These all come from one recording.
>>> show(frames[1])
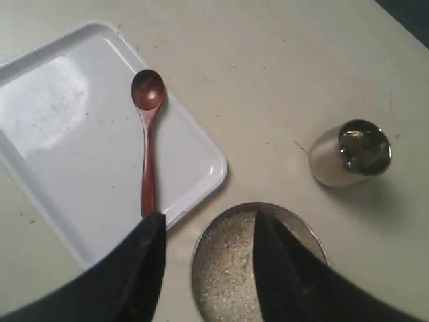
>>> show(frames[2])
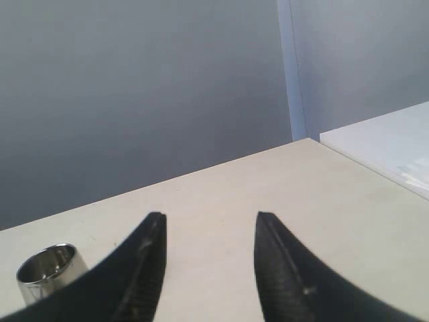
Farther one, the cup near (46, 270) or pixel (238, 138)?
pixel (238, 138)
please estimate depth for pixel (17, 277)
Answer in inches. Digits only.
14
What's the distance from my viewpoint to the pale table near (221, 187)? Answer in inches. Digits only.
24
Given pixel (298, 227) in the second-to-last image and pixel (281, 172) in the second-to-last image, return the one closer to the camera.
pixel (298, 227) in the second-to-last image
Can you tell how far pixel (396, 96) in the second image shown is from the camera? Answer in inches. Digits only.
44
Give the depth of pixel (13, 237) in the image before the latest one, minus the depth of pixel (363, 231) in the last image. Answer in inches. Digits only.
-3
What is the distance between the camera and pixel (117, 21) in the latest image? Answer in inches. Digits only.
31
